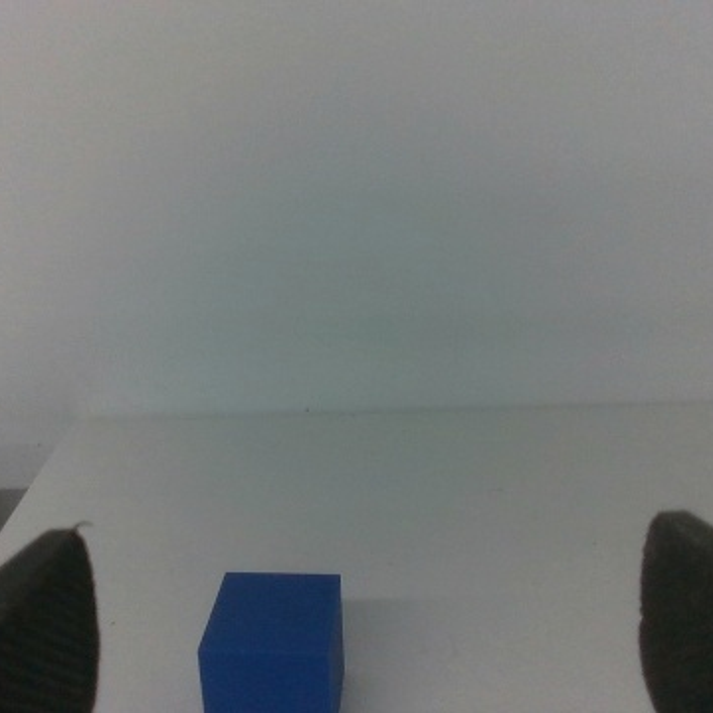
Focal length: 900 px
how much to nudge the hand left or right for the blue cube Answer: 2.8 cm left
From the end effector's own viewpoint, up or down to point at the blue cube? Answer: down
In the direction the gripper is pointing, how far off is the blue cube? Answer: 17.6 cm
